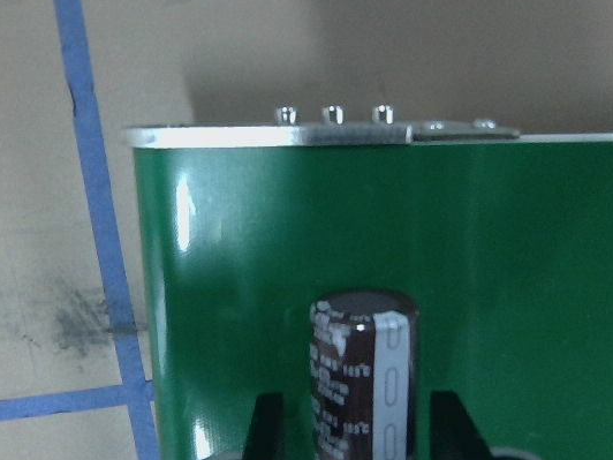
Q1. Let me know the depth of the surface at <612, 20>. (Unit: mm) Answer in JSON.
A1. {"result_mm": 217}

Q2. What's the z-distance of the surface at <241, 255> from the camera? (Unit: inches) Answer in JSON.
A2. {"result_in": 6.2}

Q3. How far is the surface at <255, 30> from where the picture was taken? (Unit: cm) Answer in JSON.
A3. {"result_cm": 20.9}

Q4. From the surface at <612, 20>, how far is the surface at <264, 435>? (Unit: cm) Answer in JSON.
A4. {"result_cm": 21.2}

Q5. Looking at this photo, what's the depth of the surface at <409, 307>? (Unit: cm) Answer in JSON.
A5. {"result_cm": 14.9}

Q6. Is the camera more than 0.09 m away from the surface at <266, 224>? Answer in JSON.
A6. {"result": true}

